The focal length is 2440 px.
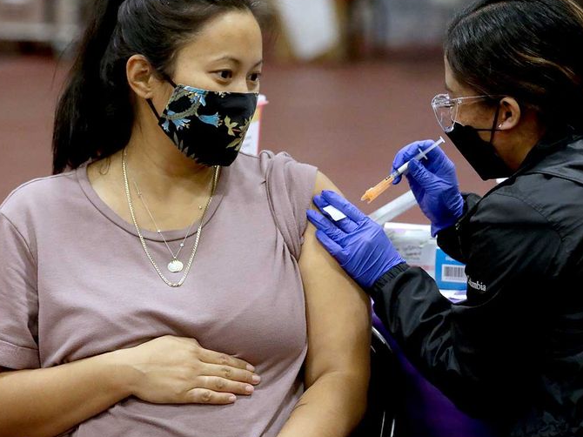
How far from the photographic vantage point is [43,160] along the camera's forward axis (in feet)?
38.7

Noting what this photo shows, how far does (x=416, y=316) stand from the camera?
3915mm

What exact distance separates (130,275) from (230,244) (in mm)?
198

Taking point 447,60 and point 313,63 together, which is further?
point 313,63

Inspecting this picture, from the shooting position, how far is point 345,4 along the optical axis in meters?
18.0

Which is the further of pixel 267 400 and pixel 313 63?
pixel 313 63

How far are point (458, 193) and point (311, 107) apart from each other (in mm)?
9966

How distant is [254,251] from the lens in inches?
161

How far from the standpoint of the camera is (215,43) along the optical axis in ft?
13.2

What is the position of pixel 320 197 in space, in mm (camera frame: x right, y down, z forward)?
(50, -37, 4200)

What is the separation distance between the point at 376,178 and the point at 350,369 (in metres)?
6.95

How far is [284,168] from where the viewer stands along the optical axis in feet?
14.1

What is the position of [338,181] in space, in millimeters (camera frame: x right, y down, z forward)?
(206, -164, 10799)

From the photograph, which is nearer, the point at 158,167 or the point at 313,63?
the point at 158,167

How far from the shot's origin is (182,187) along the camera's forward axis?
14.0 feet

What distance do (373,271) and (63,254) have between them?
52 centimetres

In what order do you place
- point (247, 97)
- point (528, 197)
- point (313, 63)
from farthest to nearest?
point (313, 63) > point (247, 97) > point (528, 197)

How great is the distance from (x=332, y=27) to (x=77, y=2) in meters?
1.83

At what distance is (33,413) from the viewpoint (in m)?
3.86

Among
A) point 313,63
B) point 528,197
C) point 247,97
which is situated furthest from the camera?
point 313,63

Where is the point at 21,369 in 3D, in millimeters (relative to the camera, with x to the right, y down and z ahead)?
(-436, 243, 3934)

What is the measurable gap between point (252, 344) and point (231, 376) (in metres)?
0.08

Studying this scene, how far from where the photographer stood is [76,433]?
3.93 metres
